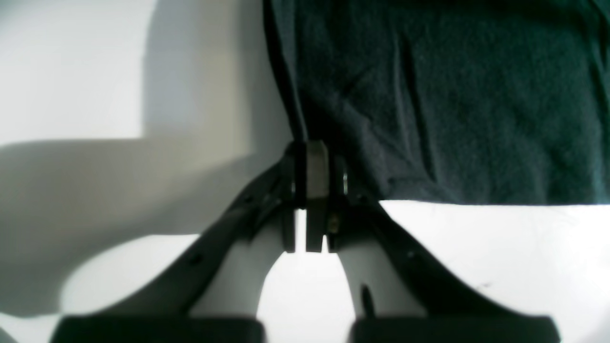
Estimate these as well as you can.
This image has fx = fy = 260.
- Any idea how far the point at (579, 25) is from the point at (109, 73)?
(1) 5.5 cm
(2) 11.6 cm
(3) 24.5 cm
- 3
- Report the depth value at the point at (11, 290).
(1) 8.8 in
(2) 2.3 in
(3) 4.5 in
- 3
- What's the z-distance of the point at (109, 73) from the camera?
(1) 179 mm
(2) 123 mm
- 2
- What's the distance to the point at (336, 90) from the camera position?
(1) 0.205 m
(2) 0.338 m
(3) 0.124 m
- 3
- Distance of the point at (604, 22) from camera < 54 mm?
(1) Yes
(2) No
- 2
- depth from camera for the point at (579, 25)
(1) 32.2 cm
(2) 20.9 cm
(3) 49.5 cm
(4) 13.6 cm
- 4
